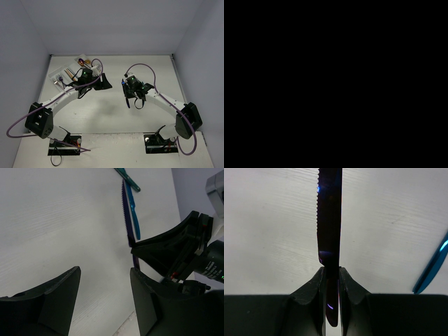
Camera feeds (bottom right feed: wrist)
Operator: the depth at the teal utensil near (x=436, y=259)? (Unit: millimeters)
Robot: It's about 220 millimeters away.
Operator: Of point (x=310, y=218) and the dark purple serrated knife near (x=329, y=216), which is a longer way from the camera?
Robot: Point (x=310, y=218) is the farther one.
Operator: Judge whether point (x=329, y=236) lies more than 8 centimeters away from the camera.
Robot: yep
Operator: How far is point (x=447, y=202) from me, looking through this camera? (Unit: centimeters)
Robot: About 20.2 centimeters from the camera.
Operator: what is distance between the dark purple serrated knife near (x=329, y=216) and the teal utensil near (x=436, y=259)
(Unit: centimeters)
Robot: Roughly 18.7 centimeters.
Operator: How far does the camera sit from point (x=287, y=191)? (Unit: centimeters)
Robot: 22.6 centimeters.
